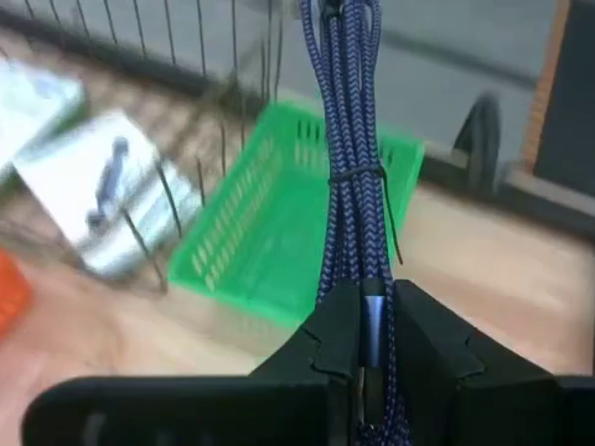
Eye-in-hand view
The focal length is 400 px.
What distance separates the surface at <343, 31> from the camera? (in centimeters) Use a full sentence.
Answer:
The camera sees the surface at <343, 31> at a depth of 13.3 centimeters.
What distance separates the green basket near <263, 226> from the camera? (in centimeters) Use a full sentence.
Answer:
The camera sees the green basket near <263, 226> at a depth of 30.0 centimeters.
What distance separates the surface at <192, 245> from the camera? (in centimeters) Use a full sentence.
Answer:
The camera sees the surface at <192, 245> at a depth of 23.2 centimeters.
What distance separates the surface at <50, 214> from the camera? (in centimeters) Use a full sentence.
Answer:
The camera sees the surface at <50, 214> at a depth of 28.6 centimeters.
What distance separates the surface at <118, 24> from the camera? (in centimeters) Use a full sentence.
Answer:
The camera sees the surface at <118, 24> at a depth of 39.7 centimeters.
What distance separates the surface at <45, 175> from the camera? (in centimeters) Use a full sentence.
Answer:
The camera sees the surface at <45, 175> at a depth of 29.9 centimeters.
